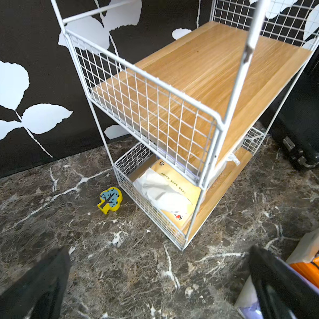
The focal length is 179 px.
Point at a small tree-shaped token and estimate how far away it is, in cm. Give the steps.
Position in the image: (109, 200)
Edges: (104, 190), (115, 211)
Span in the image = √((115 − 104)² + (211 − 190)²) = 24 px
Actual span ≈ 5.1 cm
Depth = focal length × actual span ÷ span in the image = 179 × 5.1 ÷ 24 = 38.0 cm
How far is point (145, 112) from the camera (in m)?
0.21
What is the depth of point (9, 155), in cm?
44.7
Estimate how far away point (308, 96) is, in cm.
52.4
